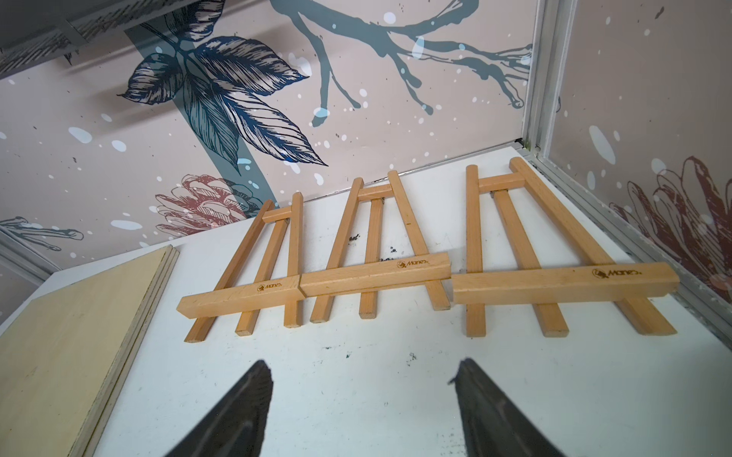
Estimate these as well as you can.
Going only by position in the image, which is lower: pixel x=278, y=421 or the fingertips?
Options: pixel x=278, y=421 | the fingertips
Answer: pixel x=278, y=421
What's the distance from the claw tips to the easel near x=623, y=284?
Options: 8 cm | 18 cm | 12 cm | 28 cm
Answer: 28 cm
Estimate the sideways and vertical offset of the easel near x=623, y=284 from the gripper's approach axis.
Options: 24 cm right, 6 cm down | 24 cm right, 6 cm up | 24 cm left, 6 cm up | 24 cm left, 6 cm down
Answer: 24 cm right, 6 cm down
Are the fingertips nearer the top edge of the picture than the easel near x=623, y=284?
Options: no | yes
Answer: no
